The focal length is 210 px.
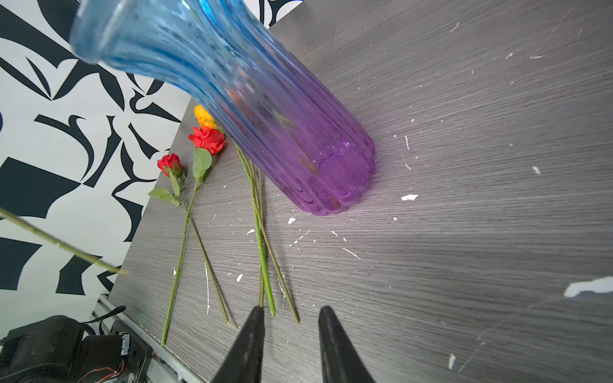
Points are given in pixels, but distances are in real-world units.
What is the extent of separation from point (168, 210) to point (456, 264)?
577 millimetres

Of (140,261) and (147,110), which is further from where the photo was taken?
(147,110)

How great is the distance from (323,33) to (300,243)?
0.37 metres

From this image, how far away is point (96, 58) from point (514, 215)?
0.26 m

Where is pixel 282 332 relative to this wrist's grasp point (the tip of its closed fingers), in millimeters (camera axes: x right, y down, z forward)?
(-10, 85, 132)

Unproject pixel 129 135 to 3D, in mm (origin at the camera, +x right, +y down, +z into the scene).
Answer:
(-539, -184, 708)

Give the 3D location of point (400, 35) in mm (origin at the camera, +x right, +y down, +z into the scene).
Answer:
(140, -195, 281)

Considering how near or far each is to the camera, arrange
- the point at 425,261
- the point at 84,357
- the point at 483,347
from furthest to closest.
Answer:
the point at 84,357, the point at 425,261, the point at 483,347

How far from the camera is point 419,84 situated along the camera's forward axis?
0.24m

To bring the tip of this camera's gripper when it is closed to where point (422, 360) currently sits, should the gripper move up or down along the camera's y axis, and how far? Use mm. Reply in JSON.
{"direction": "down", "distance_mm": 59}

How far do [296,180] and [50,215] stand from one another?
73.5 cm

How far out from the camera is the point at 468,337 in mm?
142

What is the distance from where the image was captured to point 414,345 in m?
0.16

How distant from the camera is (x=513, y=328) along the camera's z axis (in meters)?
0.13

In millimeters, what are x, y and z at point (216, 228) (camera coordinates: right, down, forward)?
(-135, 56, 378)

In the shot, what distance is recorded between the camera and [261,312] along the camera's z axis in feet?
0.30

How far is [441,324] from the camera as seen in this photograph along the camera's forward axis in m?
0.15

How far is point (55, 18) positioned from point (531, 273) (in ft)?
3.47

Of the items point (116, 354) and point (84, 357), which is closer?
point (84, 357)

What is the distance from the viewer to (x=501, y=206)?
0.16 meters

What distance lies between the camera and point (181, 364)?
30.4cm

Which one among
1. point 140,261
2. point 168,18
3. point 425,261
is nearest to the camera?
point 168,18

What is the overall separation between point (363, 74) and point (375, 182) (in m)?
0.16

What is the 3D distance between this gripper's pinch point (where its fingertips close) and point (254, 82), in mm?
127

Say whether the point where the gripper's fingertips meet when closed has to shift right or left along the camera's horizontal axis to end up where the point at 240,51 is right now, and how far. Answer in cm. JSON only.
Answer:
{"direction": "left", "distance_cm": 3.0}

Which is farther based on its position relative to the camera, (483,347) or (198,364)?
(198,364)

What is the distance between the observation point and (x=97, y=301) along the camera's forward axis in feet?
2.01
